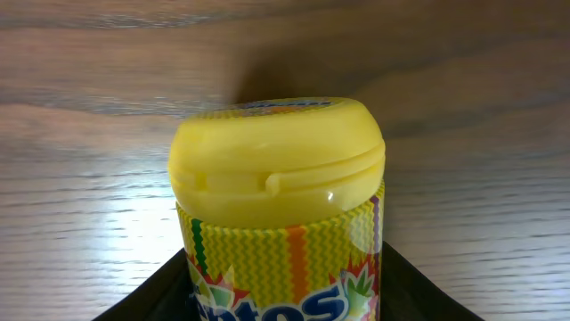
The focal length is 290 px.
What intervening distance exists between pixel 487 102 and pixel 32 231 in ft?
0.617

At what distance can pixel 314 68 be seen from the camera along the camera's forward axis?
0.105 metres

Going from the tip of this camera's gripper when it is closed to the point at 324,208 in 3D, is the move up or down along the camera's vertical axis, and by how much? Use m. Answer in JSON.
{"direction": "up", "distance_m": 0.025}

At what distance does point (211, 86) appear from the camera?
0.105 metres

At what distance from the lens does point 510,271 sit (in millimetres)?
127

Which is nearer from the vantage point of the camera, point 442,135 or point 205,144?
point 205,144

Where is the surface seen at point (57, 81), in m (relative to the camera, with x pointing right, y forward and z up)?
(-0.081, 0.104, 0.028)

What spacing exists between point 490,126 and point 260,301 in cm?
10.8

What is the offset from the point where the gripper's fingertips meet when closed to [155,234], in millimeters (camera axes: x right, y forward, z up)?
(-52, 25, 3)

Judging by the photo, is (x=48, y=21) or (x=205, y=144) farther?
(x=48, y=21)

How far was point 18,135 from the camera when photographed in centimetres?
10.8

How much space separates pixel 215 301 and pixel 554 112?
13.7cm

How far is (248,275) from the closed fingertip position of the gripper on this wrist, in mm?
37

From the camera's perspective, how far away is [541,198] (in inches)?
4.67

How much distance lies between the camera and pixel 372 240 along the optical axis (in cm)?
6.7

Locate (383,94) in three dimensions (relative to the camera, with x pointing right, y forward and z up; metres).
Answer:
(0.038, 0.107, 0.024)

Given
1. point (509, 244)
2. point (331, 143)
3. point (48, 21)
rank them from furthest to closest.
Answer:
1. point (509, 244)
2. point (48, 21)
3. point (331, 143)

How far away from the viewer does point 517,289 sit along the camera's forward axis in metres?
0.130

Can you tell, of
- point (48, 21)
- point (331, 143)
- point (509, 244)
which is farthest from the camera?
point (509, 244)

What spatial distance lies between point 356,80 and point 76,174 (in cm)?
11.4

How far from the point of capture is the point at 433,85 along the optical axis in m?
0.107

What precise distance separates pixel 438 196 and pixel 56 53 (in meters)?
0.154

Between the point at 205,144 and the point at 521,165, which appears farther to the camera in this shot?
the point at 521,165

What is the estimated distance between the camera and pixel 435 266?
12.6 centimetres

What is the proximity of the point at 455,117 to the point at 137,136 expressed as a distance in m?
0.121

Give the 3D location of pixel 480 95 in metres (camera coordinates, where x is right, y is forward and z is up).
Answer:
(0.075, 0.108, 0.024)

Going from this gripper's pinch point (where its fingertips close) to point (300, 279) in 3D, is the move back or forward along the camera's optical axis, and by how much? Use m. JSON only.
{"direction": "back", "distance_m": 0.035}
